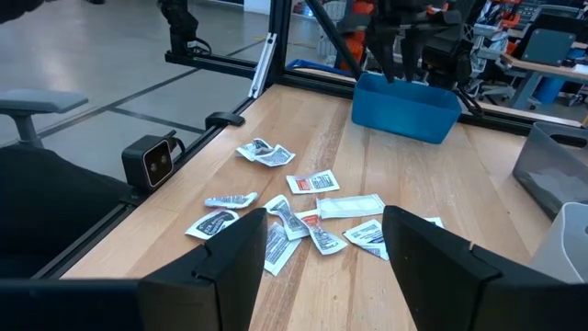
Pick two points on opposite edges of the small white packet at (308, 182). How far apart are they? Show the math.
Real span ≈ 6.2 cm
Edge pixels: (289, 186), (335, 179)
Span in the image = √((335 - 289)² + (186 - 179)²) = 47 px
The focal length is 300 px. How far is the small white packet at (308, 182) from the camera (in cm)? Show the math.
Depth = focal length × real span / span in the image = 300 × 6.2 / 47 = 39.6 cm
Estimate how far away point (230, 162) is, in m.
0.401
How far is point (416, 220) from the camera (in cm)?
9.1
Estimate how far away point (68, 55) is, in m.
2.841
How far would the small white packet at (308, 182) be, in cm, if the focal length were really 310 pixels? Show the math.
Depth = focal length × real span / span in the image = 310 × 6.2 / 47 = 40.9 cm
